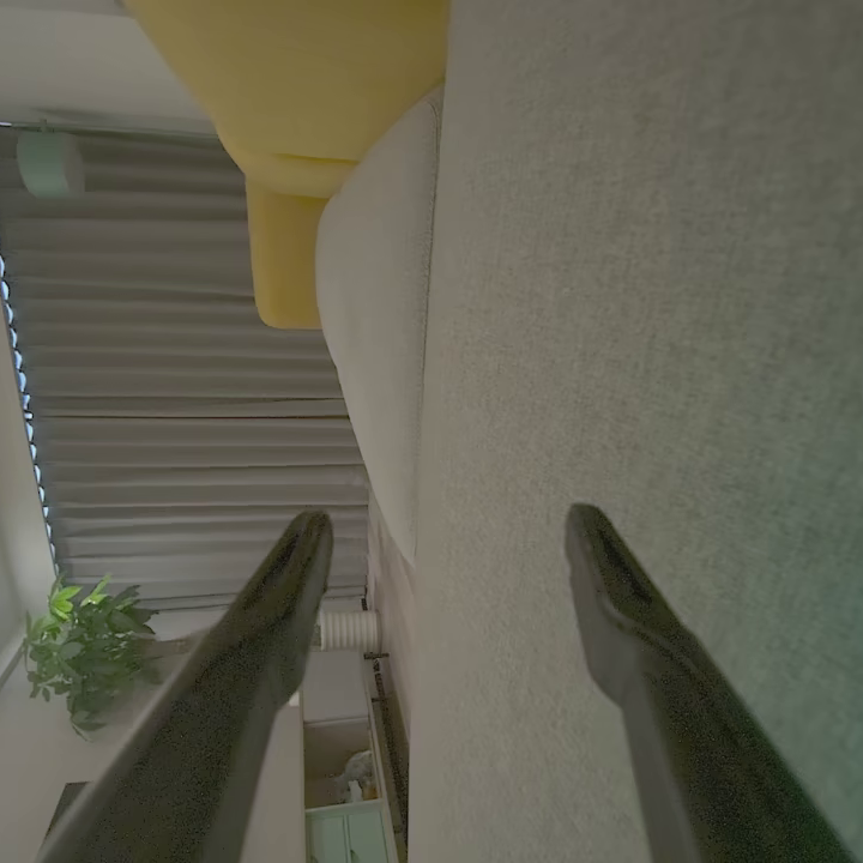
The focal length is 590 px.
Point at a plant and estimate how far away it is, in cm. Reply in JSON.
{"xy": [85, 647], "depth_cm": 321.2}
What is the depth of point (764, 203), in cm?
11.0
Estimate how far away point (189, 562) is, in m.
4.125
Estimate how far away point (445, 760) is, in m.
0.331
